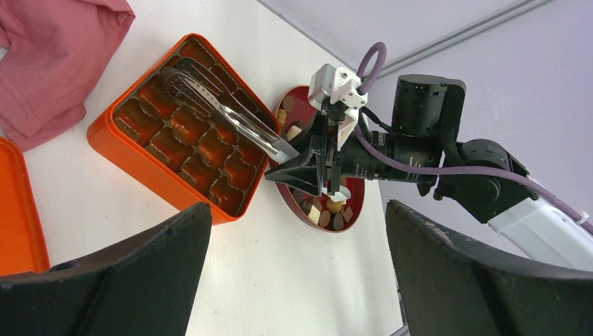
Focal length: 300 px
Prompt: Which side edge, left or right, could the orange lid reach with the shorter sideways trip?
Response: Left.

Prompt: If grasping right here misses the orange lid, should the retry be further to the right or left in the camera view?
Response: Left.

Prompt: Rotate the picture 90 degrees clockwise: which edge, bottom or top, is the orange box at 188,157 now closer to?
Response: Top.

